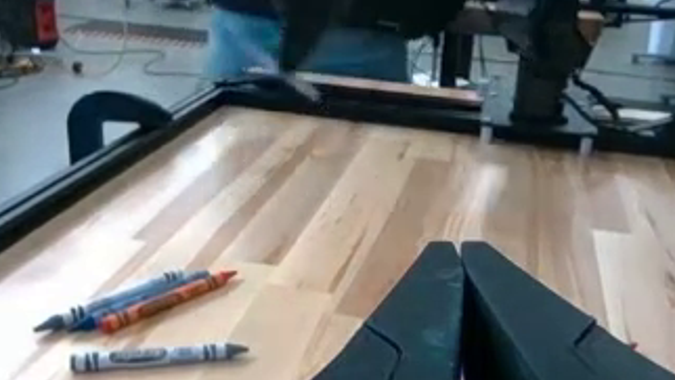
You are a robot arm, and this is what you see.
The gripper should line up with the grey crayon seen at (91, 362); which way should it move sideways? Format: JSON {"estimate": "left"}
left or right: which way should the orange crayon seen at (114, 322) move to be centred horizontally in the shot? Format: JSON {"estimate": "right"}
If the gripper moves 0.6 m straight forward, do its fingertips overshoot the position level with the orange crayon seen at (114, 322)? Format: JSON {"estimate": true}
